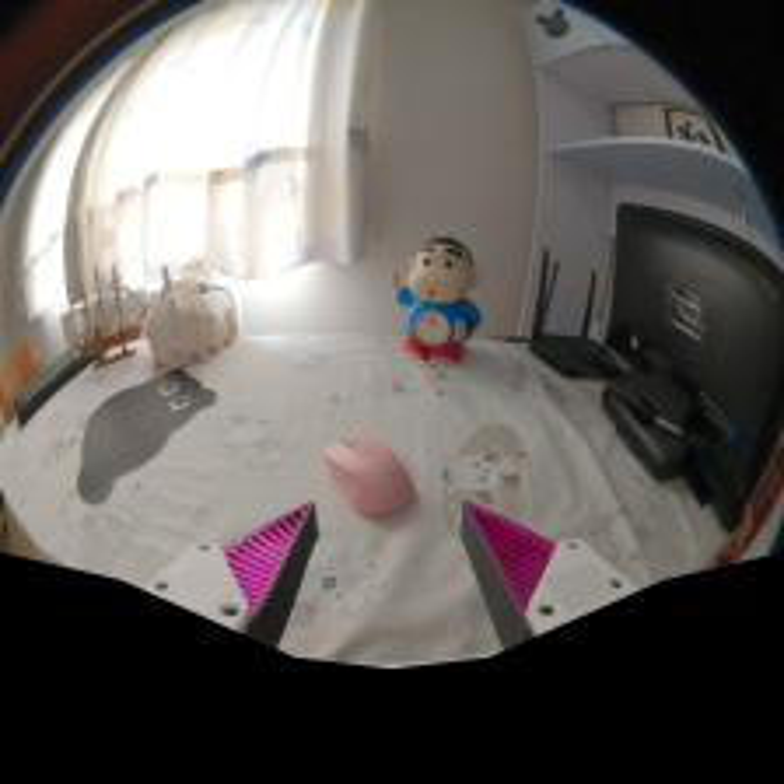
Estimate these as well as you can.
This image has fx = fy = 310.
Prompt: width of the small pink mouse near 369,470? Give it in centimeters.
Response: 5.4cm.

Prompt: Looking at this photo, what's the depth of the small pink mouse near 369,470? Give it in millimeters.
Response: 279mm.

